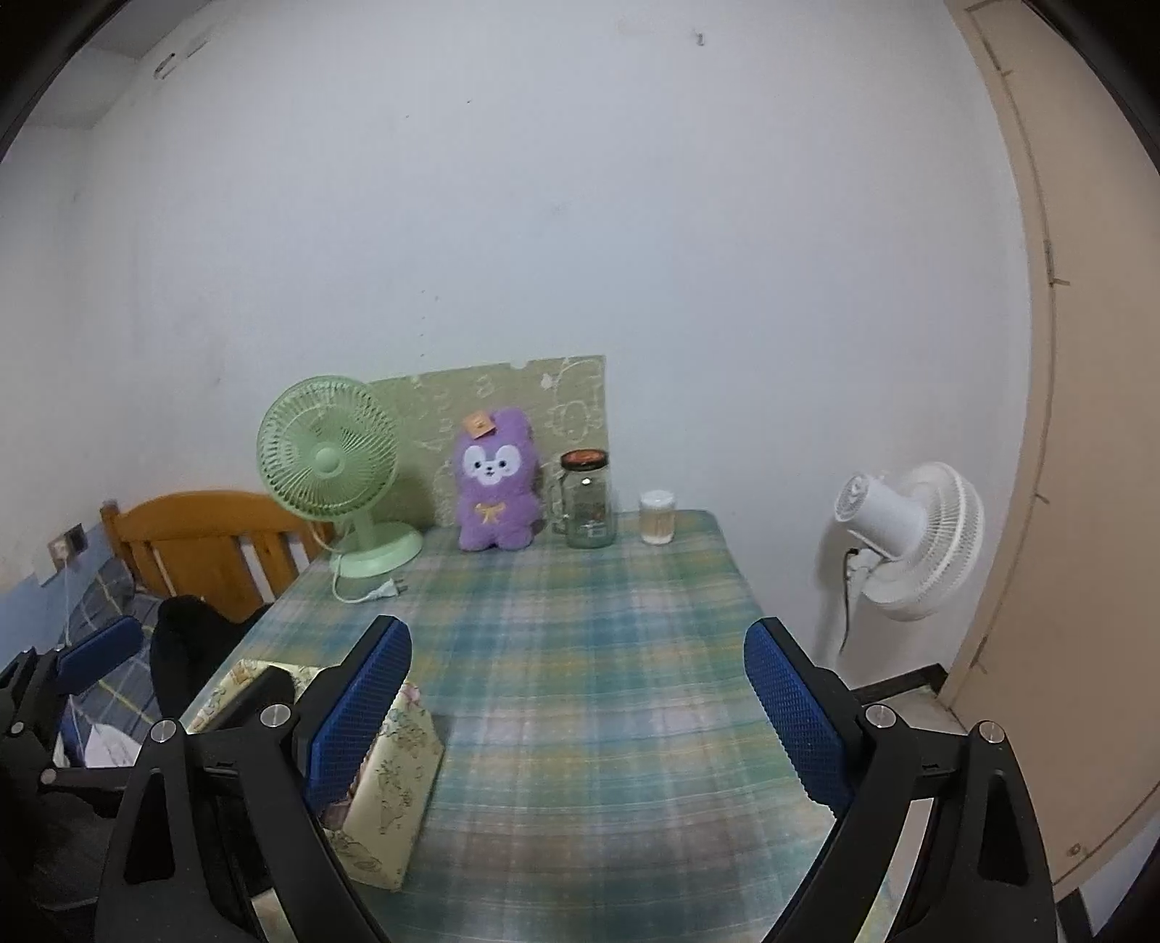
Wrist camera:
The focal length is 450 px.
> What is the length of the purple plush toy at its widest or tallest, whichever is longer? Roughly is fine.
~21 cm.
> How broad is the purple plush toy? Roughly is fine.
~12 cm.
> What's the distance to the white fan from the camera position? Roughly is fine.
~58 cm.
